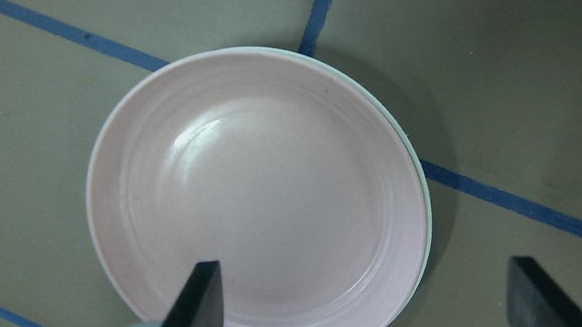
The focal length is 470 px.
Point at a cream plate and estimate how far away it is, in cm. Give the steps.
Pixel: (249, 158)
Edge pixels: (87, 194), (428, 194)
Size in pixels = 428 - 87 = 341 px
Actual size ≈ 20.4 cm
Depth = focal length · actual size / size in pixels = 470 · 20.4 / 341 = 28.1 cm
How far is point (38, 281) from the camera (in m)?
0.358
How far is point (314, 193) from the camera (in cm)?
29.0
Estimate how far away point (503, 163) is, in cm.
27.3
